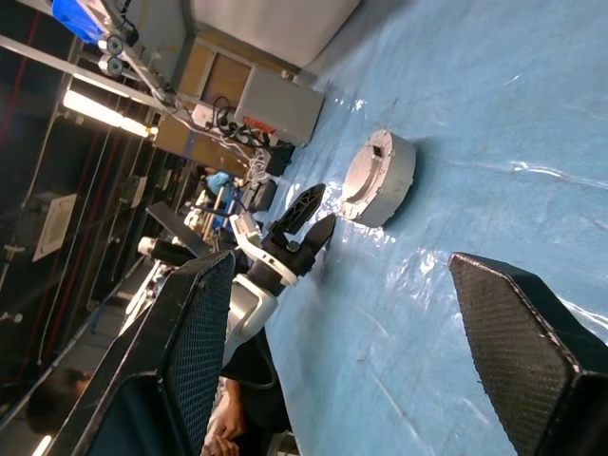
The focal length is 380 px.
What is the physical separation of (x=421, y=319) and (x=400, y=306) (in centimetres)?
2.9

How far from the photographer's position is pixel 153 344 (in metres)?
0.064

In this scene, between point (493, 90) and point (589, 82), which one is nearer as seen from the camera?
point (589, 82)

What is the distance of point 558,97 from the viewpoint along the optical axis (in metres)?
0.206

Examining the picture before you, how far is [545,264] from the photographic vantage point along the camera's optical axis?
0.177m

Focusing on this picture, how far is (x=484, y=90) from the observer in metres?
0.275

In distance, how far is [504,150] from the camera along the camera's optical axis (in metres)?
0.232

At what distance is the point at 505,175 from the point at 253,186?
0.856 m

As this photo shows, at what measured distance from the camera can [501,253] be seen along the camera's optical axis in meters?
0.205

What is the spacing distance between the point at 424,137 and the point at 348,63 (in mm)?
435

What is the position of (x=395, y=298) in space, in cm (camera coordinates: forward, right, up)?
(28.7, 7.4, -5.4)

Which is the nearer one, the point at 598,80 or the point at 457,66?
the point at 598,80

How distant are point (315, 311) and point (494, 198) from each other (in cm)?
25.6

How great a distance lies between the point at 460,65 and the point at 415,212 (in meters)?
0.136

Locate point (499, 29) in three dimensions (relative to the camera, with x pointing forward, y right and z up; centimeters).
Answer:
(28.2, 15.3, 15.3)

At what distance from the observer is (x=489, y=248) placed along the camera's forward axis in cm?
21.5

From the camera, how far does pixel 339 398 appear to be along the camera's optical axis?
1.024 feet

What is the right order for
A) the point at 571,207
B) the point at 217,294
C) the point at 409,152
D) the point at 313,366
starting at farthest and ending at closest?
the point at 313,366 > the point at 409,152 > the point at 571,207 > the point at 217,294

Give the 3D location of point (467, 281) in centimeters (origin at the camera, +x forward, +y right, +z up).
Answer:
(9.4, 4.3, -1.3)

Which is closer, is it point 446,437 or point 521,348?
point 521,348

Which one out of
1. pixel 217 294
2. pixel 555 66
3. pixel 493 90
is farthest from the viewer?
pixel 493 90

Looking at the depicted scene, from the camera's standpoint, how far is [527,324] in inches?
2.73

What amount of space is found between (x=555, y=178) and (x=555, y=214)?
0.069 ft
